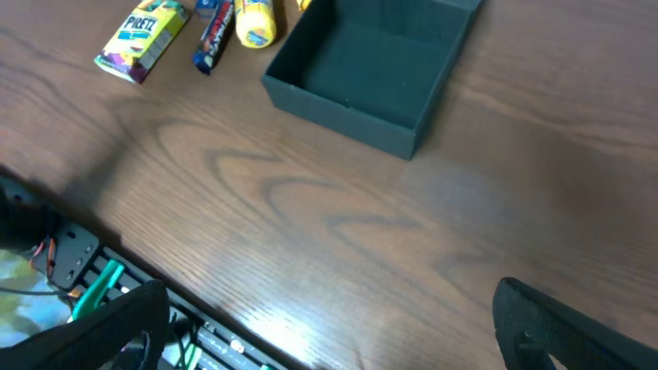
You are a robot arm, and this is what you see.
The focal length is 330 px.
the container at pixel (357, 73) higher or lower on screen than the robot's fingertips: Higher.
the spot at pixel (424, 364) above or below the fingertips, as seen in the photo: Below.
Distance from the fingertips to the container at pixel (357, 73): 17 in.
